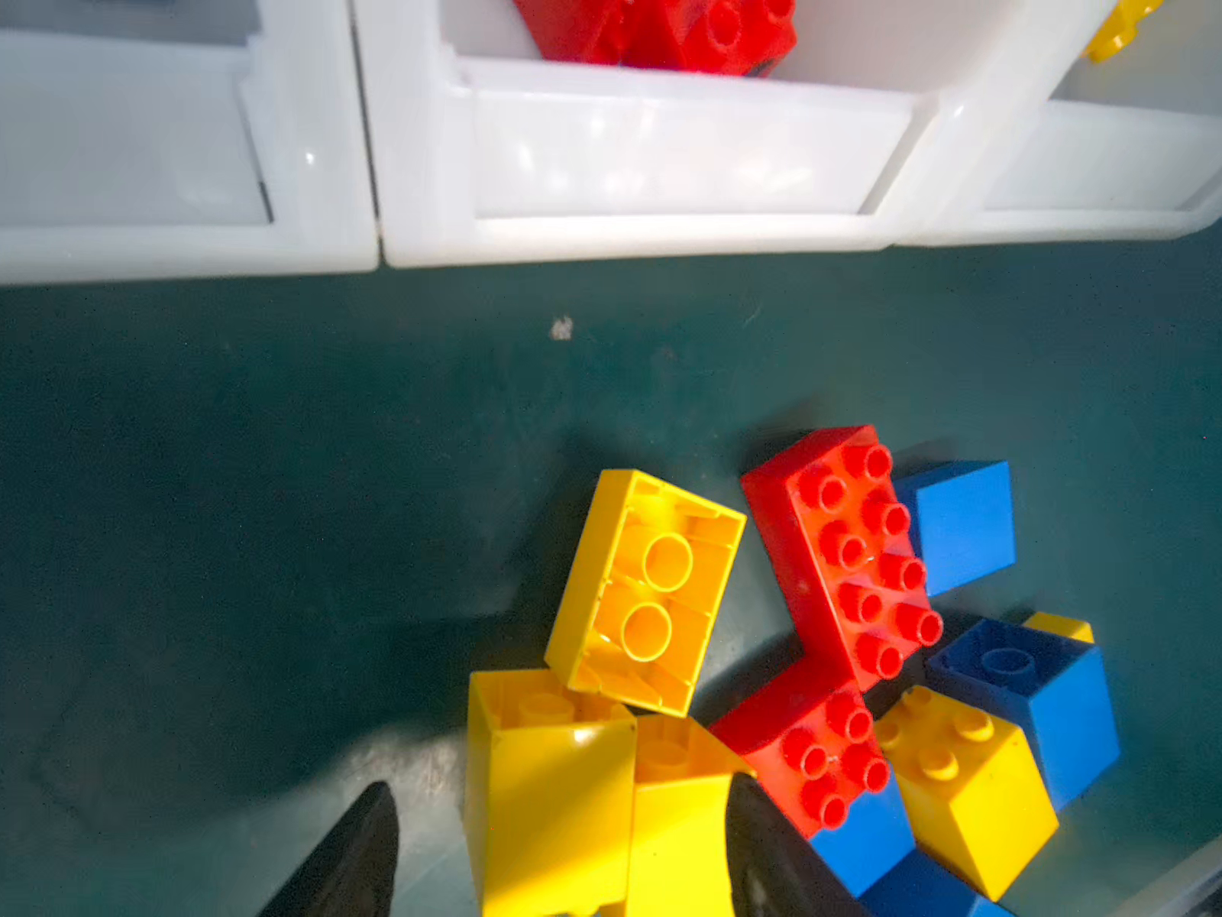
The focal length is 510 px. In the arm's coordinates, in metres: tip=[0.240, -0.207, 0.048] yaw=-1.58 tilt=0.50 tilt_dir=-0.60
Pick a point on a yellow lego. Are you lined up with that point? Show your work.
Yellow lego: at (656, 545)
Where the gripper would land: (540, 753)
Gap right in the picture ≈ 0.033 m
Gap up in the picture ≈ 0.035 m
Picture right, in the arm's axes = (cos(yaw), sin(yaw)) = (cos(-1.58), sin(-1.58)) = (-0.009, -1.000)
Picture up, in the arm's axes = (-sin(yaw), cos(yaw)) = (1.000, -0.009)
Move = gap right × picture right + gap up × picture up = 0.033 × (-0.009, -1.000) + 0.035 × (1.000, -0.009) = (0.035, -0.033) m
New position = tip + move = (0.240, -0.207) + (0.035, -0.033) = (0.275, -0.240) m
Length of the move = √(0.035² + (-0.033)²) = 0.048 m
Lined up (within 0.02 m)? 0.048 ≥ 0.02, so no
